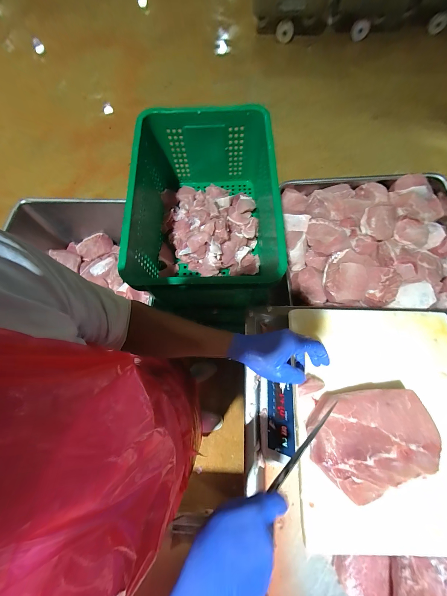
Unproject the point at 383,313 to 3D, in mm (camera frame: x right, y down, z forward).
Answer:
(315, 31, 451)

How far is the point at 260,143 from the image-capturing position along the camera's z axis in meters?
0.691

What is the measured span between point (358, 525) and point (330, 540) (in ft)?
0.160

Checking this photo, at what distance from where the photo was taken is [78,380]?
0.509 feet

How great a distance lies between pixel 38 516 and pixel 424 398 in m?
0.536

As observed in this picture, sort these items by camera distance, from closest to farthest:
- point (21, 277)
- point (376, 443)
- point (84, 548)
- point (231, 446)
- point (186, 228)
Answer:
point (84, 548) → point (21, 277) → point (376, 443) → point (186, 228) → point (231, 446)

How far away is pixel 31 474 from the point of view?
13.1cm

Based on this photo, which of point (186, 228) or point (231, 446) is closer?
point (186, 228)

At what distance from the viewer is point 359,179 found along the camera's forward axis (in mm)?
974

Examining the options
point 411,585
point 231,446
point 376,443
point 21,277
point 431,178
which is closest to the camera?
point 21,277

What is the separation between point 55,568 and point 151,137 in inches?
32.94

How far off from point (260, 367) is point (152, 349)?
17.8 cm

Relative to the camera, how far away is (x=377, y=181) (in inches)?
38.58

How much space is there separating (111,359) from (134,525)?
166 millimetres

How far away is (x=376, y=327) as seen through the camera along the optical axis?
447mm

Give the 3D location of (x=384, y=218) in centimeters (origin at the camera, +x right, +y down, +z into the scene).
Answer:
(60.1, -29.6, 85.4)

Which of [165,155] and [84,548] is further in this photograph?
[165,155]

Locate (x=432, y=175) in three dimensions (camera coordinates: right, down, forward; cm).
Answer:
(87.2, -51.2, 95.9)

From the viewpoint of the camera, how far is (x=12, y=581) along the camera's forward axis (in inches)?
4.83

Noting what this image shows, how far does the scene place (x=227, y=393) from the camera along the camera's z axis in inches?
50.87

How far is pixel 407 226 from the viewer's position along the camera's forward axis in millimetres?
819

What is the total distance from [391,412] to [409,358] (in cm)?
13.4

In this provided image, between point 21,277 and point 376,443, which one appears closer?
point 21,277
